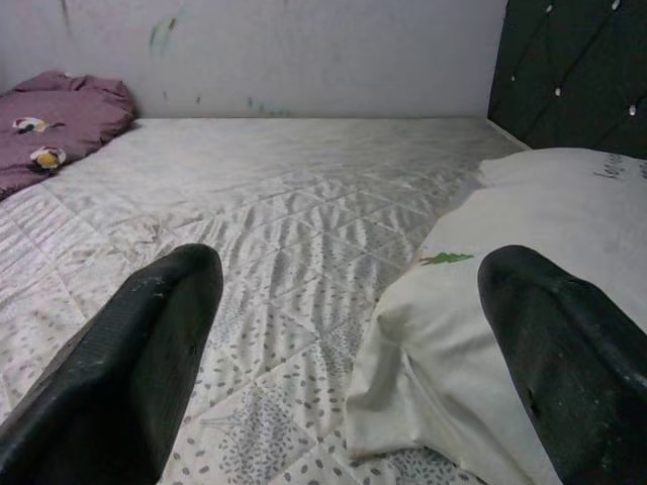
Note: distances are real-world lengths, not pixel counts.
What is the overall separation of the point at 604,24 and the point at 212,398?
0.983 m

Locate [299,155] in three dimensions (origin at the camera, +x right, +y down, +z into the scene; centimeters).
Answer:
(-6.9, -23.2, 107.3)

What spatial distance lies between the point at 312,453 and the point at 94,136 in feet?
3.680

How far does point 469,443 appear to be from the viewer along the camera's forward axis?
1.093 feet

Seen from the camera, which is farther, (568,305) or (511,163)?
(511,163)

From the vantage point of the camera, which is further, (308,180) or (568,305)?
(308,180)

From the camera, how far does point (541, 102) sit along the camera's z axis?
104.4 cm

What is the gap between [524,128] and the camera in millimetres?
1131

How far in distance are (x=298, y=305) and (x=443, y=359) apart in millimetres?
235

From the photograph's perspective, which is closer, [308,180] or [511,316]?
[511,316]

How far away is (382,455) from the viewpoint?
0.360 metres

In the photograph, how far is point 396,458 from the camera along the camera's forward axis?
357mm

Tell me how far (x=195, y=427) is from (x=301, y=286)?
9.38 inches

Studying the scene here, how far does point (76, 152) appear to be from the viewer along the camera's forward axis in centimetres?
105.7

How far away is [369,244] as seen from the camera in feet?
2.214

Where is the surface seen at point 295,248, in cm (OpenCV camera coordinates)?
(-4.9, 0.7, 66.4)

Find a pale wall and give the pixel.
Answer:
(264, 50)

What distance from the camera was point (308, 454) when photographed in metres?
0.360
